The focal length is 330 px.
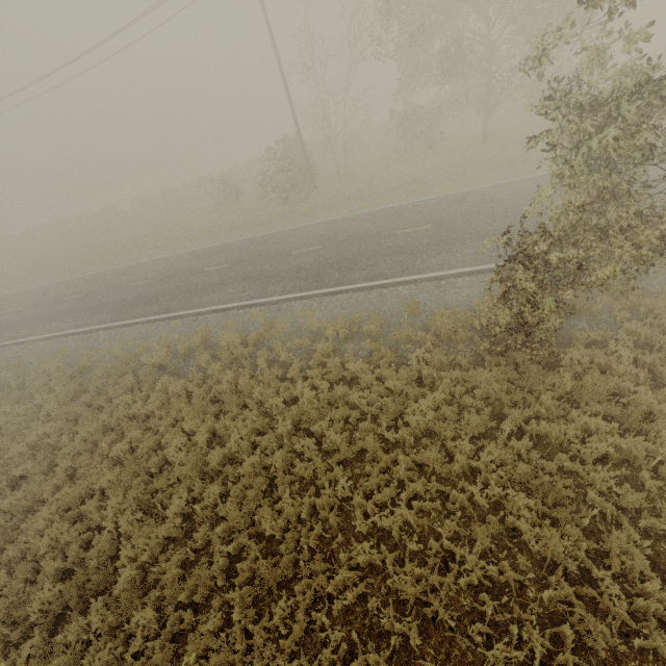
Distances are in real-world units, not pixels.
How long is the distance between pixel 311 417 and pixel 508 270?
17.7 ft

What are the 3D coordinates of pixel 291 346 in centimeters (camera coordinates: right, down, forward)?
(-136, 43, 1100)

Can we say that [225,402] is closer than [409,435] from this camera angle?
No

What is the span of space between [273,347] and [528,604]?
28.6 feet

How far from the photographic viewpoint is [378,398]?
28.2 feet

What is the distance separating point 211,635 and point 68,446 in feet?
24.2

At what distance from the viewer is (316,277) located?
13648 millimetres

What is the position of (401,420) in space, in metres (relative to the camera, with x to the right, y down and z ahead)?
(1.56, 2.02, 7.64)

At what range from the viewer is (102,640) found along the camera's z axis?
5.85 m

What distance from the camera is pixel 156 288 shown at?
17344 millimetres

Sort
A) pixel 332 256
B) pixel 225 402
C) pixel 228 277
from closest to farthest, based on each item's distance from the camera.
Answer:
pixel 225 402
pixel 332 256
pixel 228 277

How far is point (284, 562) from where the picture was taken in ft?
20.0

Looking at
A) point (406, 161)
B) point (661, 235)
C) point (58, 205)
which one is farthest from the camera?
point (58, 205)

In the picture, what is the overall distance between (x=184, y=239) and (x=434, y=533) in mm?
22809

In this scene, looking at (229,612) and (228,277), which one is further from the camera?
(228,277)

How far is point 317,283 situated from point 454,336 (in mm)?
6107

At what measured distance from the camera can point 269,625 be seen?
5.52 meters

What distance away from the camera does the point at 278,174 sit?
2183 centimetres

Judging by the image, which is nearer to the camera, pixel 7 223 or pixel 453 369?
pixel 453 369

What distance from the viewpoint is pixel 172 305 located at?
15461mm

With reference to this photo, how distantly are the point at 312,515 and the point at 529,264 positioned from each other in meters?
6.43
